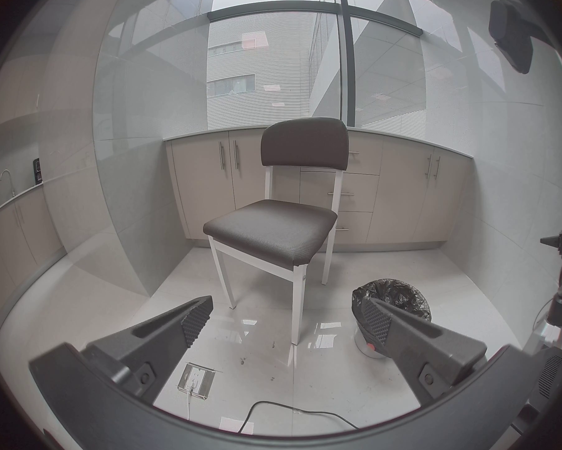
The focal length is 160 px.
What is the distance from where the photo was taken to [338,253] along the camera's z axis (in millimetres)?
1088

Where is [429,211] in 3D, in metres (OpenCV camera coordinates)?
(1.002, -0.087, 0.840)

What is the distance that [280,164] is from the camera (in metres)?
0.677

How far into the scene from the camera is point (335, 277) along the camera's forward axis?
2.876 feet

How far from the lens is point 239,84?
3.385 ft

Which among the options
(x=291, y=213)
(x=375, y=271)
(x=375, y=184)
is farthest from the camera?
(x=375, y=271)

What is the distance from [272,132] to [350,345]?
0.953 m

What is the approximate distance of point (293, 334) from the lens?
1.697ft

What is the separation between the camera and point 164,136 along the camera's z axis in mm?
747

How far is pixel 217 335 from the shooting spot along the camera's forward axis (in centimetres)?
57.2

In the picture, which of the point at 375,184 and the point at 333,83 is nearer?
the point at 375,184

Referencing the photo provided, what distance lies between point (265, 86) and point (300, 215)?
1.182 m

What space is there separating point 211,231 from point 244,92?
1249 mm

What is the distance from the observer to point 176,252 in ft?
3.101

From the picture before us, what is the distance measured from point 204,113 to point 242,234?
1311 millimetres

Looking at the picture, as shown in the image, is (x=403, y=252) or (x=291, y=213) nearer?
(x=291, y=213)

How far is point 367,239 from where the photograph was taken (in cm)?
97.3

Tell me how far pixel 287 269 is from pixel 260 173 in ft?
1.981

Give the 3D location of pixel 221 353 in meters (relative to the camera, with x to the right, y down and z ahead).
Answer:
(-0.231, 0.498, 0.504)

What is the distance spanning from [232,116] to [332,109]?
830mm

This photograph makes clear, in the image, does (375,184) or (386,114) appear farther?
(386,114)

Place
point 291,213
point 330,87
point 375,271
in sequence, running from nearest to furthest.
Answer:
point 291,213, point 375,271, point 330,87

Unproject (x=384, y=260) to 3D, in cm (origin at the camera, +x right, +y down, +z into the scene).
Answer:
(71.0, 24.9, 98.1)
